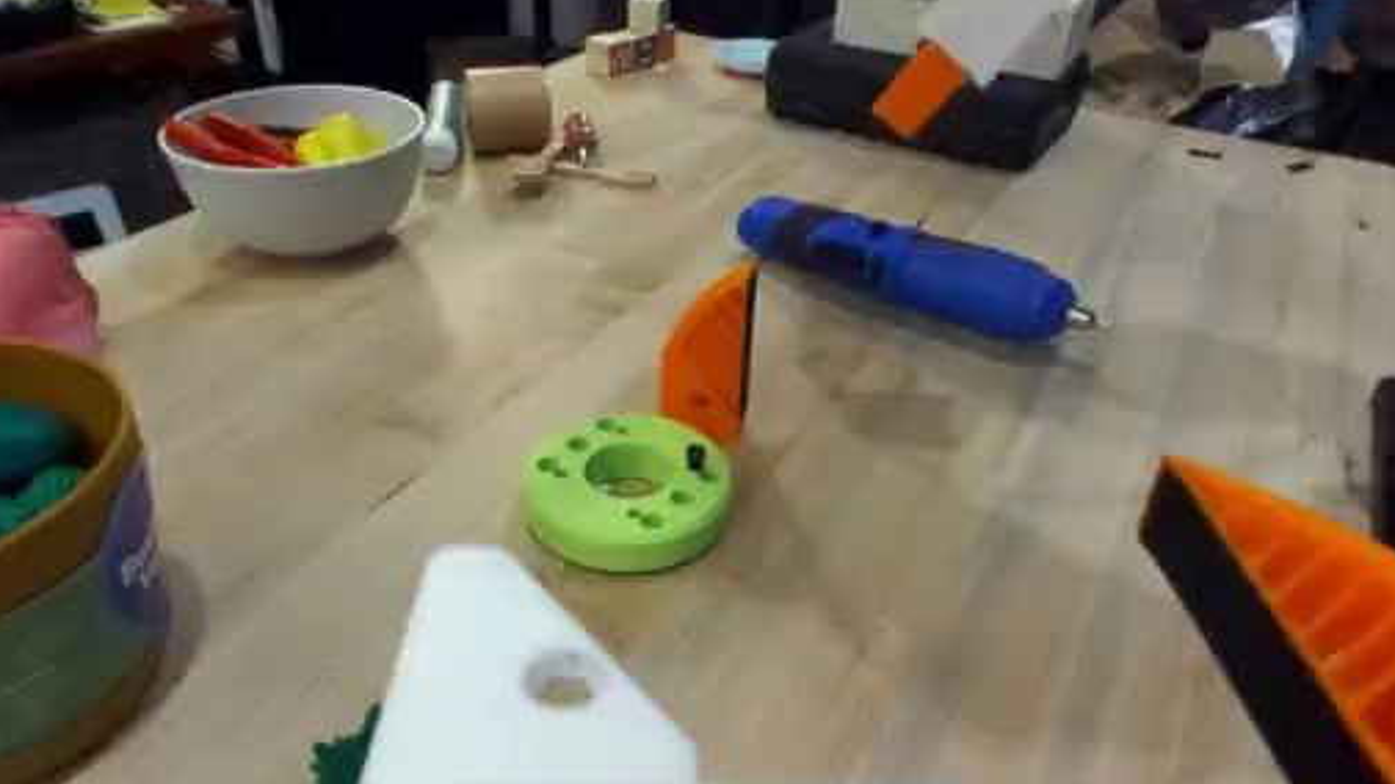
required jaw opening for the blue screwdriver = 43 mm
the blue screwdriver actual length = 213 mm
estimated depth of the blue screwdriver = 543 mm
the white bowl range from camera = 564 mm
